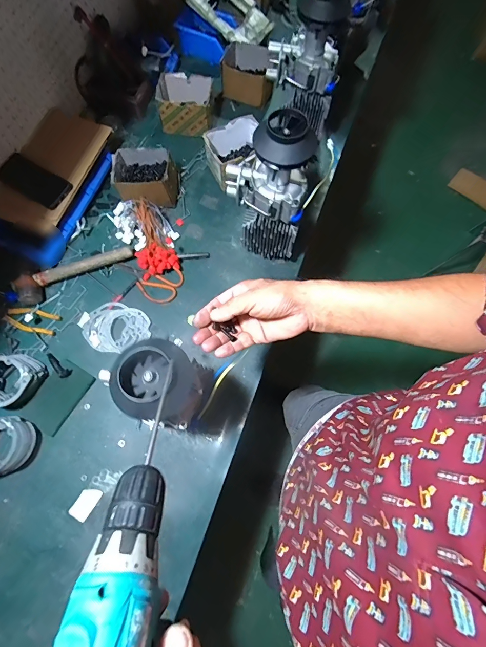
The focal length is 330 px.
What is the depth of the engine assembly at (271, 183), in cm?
66.5
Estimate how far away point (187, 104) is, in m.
0.866
